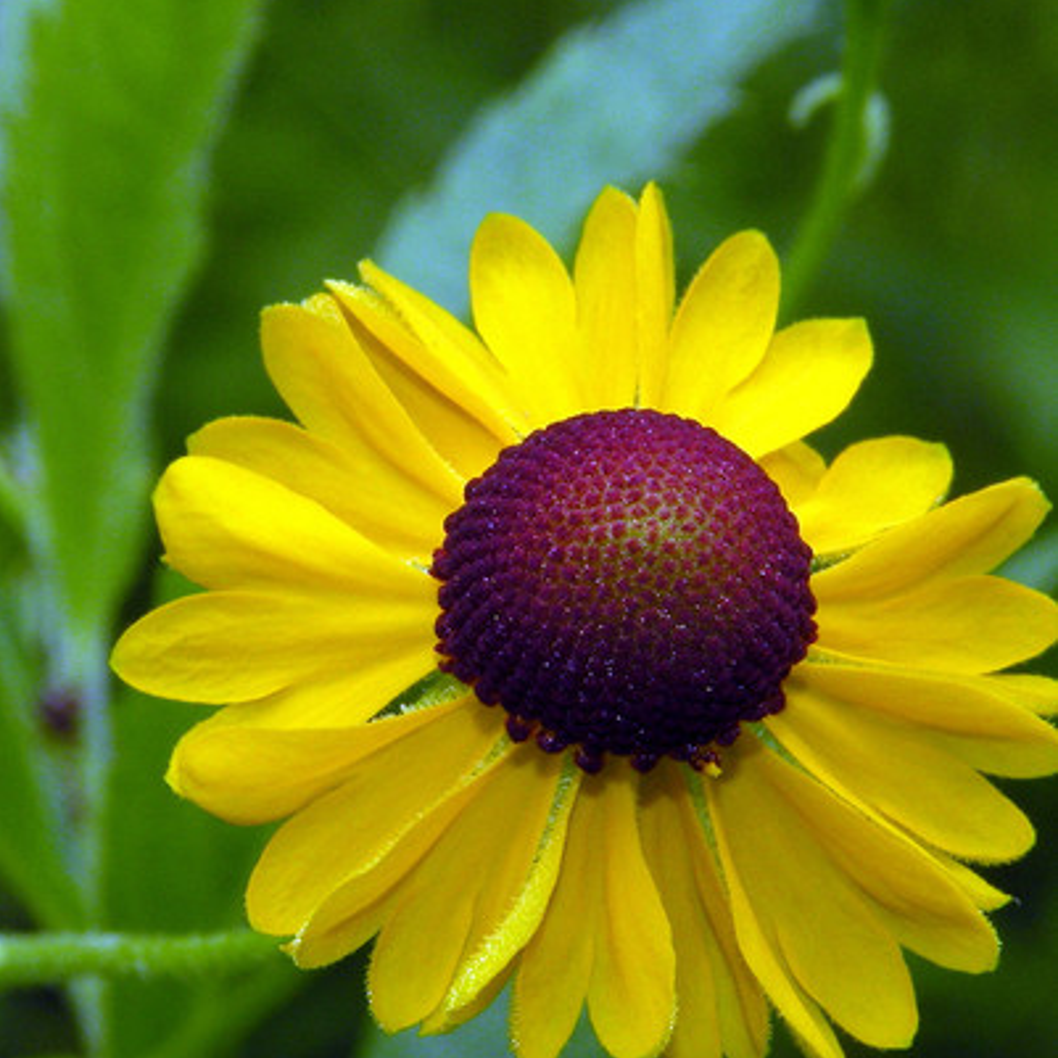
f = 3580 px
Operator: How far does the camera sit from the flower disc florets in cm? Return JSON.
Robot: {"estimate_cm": 14.2}
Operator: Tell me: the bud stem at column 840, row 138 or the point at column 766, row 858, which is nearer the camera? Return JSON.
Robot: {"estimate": "point at column 766, row 858"}
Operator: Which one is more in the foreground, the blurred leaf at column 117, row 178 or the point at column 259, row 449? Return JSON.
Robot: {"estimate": "point at column 259, row 449"}
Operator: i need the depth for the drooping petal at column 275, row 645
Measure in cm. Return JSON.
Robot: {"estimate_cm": 14.2}
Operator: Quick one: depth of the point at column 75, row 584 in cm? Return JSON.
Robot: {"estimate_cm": 18.0}
